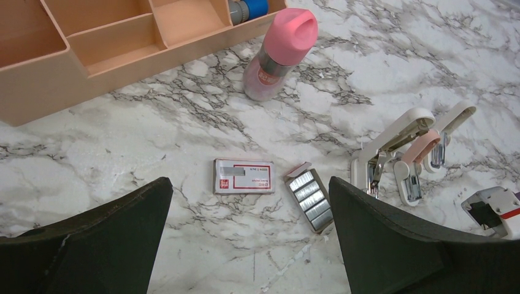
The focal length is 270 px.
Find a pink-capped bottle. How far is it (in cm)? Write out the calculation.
Location: (275, 56)
Opposite edges: (262, 44), (296, 64)
Span in pixels = √((296 - 262)² + (64 - 44)²) = 39 px
Actual span ≈ 3.7 cm
Distance = focal length × actual span / span in pixels = 270 × 3.7 / 39 = 25.6 cm
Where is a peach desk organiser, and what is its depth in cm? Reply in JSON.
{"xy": [91, 56], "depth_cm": 26.5}
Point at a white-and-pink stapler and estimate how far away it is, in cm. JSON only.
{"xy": [393, 154], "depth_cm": 32.5}
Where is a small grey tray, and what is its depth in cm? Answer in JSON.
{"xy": [310, 198], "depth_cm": 32.7}
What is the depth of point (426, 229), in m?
0.08
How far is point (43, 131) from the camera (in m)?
0.26
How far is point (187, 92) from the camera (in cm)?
31.4
